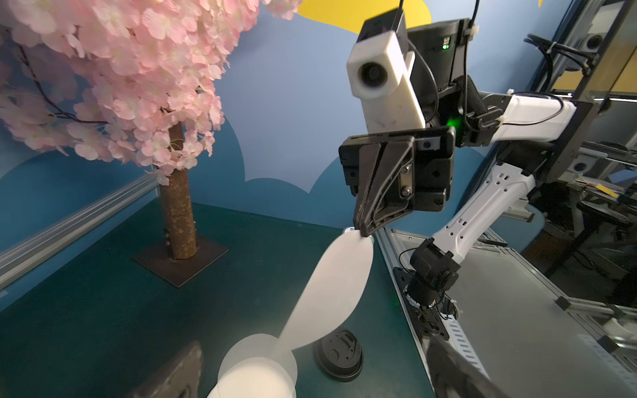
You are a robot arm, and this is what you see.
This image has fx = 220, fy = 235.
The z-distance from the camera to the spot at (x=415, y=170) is 7.9 inches.
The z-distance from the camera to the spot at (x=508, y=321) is 21.3 inches.
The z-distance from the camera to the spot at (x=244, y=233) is 23.7 inches.
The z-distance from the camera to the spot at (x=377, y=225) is 7.3 inches.
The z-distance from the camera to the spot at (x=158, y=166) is 13.9 inches.
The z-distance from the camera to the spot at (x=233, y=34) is 12.6 inches.
